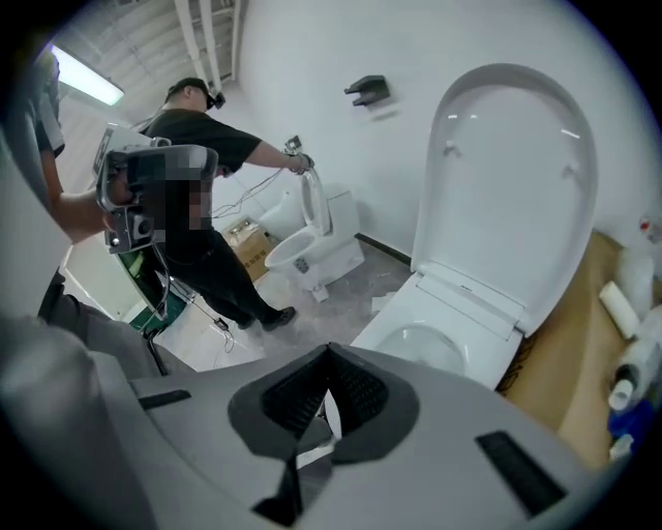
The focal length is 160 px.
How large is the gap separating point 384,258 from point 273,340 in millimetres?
1046

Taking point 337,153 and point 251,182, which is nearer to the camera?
point 337,153

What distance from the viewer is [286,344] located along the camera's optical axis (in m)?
0.960

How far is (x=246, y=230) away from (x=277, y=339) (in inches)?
50.01

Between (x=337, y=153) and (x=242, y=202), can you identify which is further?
(x=242, y=202)

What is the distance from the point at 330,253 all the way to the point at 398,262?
53.4 cm

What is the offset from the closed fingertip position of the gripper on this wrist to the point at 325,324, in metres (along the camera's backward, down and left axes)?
(-0.878, 0.327, 0.029)

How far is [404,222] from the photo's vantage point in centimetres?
88.0

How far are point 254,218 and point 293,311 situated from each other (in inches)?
73.12

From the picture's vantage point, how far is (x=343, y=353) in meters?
0.097

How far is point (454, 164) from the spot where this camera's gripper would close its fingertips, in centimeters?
43.5

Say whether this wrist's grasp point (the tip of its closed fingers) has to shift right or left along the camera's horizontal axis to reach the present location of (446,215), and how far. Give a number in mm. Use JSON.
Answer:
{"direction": "right", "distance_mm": 308}

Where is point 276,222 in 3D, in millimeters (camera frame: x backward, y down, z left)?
(-1907, -570, 695)

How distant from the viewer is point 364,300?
1018mm

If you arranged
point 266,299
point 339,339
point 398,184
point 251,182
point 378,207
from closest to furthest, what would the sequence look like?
point 398,184
point 339,339
point 378,207
point 266,299
point 251,182

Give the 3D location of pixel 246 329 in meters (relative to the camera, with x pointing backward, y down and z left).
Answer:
(-1.155, 0.525, 0.697)

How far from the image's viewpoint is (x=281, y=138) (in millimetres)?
1492

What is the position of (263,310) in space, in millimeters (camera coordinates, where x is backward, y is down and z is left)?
(-1006, 300, 464)

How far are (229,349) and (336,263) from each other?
1122 mm

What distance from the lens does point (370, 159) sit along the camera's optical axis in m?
0.786

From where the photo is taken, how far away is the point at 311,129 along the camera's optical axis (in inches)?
39.52

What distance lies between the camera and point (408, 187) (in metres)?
0.708

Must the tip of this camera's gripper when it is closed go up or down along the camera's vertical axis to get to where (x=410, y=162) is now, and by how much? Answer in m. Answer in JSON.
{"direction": "up", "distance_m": 0.535}

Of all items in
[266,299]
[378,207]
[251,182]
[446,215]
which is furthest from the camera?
[251,182]

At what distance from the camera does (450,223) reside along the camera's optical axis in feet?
1.123

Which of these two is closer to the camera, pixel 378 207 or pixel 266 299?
pixel 378 207

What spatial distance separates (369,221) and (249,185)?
6.390ft
